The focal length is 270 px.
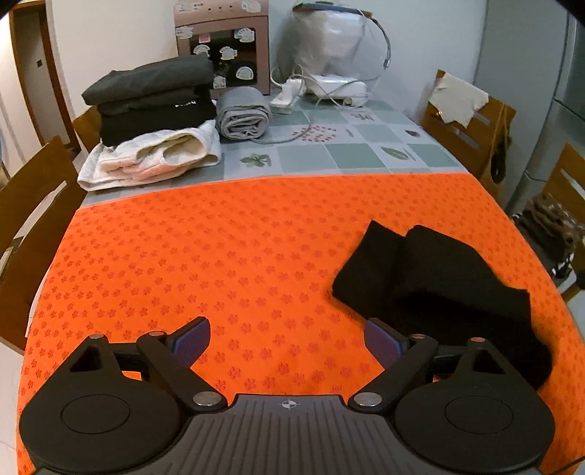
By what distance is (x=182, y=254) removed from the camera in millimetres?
329

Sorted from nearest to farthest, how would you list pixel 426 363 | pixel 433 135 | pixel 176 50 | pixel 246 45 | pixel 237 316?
pixel 426 363, pixel 237 316, pixel 246 45, pixel 176 50, pixel 433 135

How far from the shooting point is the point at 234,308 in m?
0.282

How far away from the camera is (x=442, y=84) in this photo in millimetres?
861

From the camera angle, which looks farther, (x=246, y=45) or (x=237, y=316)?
(x=246, y=45)

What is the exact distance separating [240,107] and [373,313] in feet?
1.498

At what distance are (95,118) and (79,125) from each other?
2.90 inches

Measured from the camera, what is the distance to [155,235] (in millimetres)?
351

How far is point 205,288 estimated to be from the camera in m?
0.297

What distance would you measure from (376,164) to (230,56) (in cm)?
55.4

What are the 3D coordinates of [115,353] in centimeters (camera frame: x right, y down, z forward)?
(-6.4, 3.7, 8.2)

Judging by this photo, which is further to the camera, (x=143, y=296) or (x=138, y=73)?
(x=138, y=73)

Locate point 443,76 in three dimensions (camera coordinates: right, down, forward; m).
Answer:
(0.656, -0.753, 0.836)

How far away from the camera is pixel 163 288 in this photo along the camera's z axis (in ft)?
0.968

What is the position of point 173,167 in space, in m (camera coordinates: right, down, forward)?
(-0.185, -0.138, 0.394)

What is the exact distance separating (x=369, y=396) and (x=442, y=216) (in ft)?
1.319

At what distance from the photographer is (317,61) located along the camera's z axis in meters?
0.622

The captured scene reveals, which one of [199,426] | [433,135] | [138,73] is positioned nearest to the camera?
[199,426]

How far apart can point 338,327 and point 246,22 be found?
2.616 feet

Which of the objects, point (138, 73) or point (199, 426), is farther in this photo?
point (138, 73)

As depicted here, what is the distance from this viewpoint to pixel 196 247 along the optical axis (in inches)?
13.23

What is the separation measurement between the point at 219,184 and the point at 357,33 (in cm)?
55.2

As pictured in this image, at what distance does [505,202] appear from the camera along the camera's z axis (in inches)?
37.96
